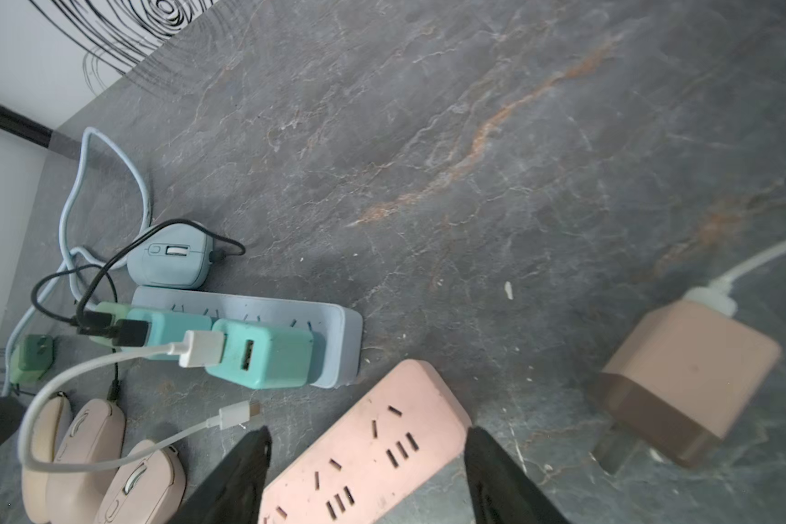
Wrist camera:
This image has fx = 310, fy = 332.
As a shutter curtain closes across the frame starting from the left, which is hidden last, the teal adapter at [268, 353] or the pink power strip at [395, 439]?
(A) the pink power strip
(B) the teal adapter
(A)
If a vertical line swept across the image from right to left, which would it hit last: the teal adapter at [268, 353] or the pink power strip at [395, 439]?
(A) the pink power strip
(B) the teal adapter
(B)
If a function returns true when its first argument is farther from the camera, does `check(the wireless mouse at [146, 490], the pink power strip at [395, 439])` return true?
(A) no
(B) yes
(B)
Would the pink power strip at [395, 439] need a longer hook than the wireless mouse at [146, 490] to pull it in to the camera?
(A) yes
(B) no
(B)
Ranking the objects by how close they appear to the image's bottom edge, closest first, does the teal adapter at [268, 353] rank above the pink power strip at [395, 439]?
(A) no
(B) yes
(A)
